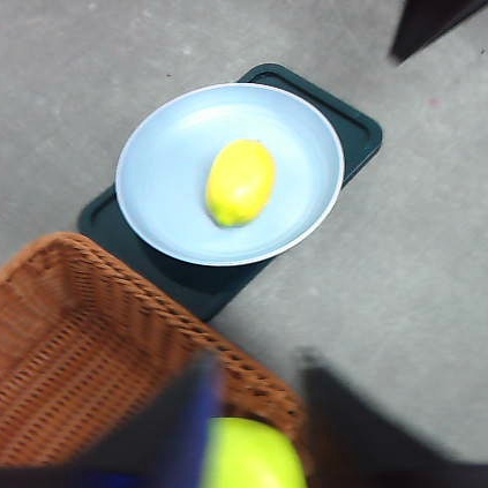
Input: Before I do anything, I need to know how wide the lemon is. (in centimeters) A rough figure will do. Return JSON.
Output: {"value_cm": 5}
Input: Do you think the plate or the basket is closer to the camera? Return JSON.
Output: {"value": "basket"}
